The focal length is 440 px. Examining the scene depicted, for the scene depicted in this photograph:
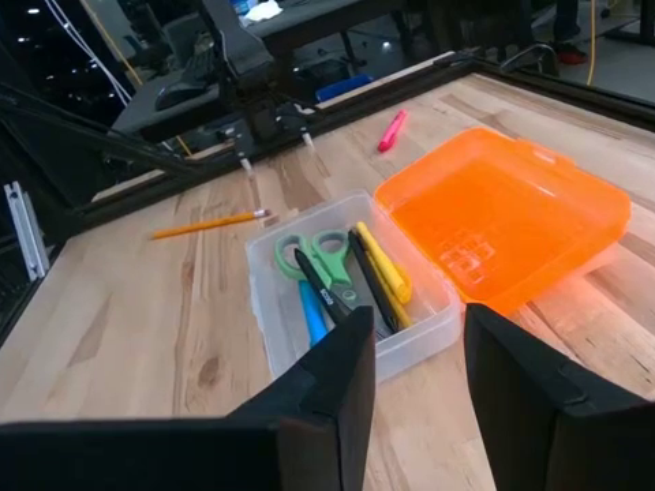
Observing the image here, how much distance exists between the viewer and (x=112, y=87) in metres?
3.222

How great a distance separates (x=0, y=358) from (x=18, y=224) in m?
0.244

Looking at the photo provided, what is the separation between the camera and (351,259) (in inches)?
15.93

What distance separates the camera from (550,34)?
3.112m

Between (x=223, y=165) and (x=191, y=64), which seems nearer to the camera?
(x=223, y=165)

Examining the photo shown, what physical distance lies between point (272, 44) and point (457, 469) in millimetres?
957

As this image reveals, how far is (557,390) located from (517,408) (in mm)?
10

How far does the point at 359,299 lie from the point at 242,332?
11.0 cm

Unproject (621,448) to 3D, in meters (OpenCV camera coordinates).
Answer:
(0.031, 0.021, 0.043)

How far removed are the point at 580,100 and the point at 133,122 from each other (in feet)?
3.074

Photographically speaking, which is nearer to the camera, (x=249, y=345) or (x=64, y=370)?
(x=249, y=345)

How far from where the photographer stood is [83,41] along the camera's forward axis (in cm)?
303.1

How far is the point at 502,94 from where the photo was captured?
61.5cm

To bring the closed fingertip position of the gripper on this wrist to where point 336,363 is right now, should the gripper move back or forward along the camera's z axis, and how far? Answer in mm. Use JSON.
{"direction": "back", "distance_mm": 35}

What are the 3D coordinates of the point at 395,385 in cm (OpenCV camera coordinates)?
(4.5, 9.2, 28.7)

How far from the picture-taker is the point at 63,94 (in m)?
3.146

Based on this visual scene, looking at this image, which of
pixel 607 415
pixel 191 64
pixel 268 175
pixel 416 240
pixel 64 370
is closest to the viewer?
pixel 607 415

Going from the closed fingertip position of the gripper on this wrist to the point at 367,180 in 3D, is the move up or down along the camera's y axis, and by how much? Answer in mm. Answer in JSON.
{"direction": "up", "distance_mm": 98}

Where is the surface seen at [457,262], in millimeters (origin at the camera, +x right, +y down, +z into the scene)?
(108, 14, 356)

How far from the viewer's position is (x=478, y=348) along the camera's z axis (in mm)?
85

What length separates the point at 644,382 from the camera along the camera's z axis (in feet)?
0.737

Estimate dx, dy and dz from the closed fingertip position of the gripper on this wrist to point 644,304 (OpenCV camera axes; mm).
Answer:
(181, 20, 155)

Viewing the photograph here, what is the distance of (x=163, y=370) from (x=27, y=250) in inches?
16.14

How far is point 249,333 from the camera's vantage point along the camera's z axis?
1.274 ft

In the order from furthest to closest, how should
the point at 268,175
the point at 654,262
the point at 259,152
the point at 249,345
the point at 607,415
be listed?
the point at 259,152, the point at 268,175, the point at 249,345, the point at 654,262, the point at 607,415

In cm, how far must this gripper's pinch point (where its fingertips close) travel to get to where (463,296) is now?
21.0

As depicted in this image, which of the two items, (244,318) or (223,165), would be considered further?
(223,165)
